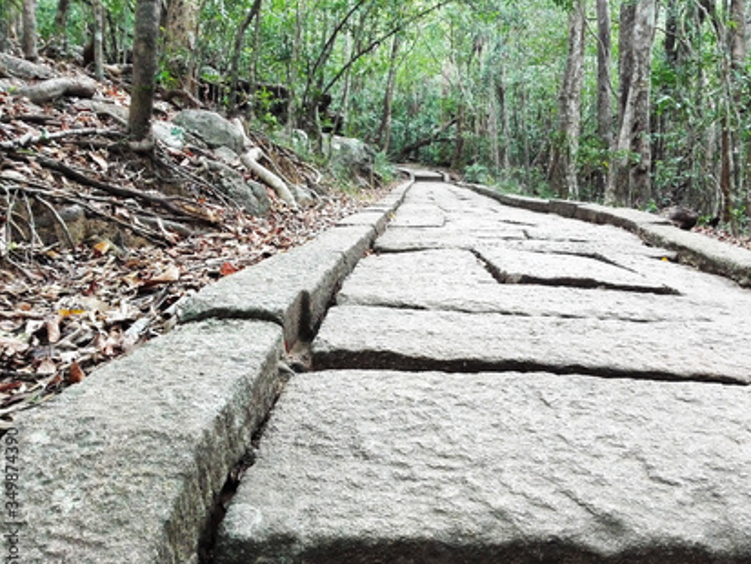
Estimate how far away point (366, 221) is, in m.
3.79
